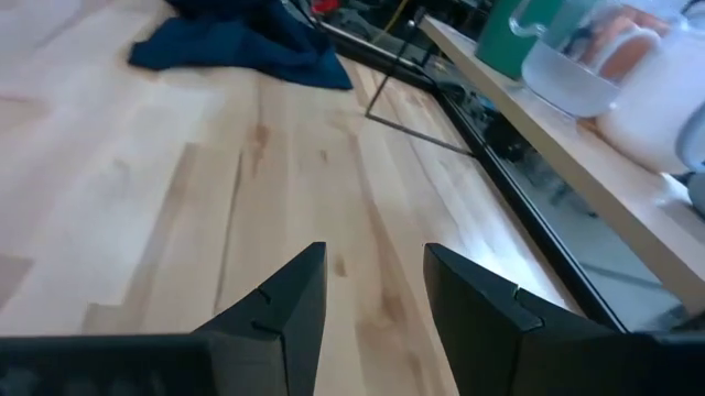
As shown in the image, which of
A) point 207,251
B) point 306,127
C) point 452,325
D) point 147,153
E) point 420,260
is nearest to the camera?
point 452,325

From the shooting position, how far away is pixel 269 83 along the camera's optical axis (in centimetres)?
44.5

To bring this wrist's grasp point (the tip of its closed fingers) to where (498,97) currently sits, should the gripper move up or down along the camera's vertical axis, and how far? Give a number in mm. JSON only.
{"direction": "up", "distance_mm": 93}

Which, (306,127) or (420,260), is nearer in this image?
(420,260)

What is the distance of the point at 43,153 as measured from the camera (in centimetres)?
22.6

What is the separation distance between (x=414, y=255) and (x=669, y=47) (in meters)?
0.25

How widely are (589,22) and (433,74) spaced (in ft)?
1.74

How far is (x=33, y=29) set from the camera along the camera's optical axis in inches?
12.39

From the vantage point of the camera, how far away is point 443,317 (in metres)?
0.09

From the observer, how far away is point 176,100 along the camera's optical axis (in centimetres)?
33.1

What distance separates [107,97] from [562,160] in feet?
1.11

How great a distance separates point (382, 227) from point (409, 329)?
10.1cm

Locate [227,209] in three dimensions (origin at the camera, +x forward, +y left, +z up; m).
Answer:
(0.262, 0.090, -0.010)

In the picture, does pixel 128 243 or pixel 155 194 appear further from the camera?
pixel 155 194

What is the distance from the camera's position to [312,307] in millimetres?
77

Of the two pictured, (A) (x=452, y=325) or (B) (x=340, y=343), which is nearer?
(A) (x=452, y=325)

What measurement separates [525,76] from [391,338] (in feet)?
0.68

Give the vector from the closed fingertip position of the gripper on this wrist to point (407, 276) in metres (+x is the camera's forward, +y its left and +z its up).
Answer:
(0.184, -0.036, -0.048)

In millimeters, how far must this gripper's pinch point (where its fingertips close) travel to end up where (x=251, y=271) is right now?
147

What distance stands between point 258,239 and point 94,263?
9.6 centimetres

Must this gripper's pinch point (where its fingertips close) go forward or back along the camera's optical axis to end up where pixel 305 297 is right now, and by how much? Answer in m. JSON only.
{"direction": "back", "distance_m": 0.039}

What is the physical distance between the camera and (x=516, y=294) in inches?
2.91

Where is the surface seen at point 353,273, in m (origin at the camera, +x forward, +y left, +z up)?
(0.271, -0.002, -0.059)

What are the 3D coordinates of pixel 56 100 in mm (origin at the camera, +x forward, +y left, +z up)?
(264, 219, 71)

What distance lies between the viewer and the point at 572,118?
0.25 meters

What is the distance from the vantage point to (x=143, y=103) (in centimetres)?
30.7

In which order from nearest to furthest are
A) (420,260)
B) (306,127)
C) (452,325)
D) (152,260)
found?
(452,325) → (152,260) → (420,260) → (306,127)
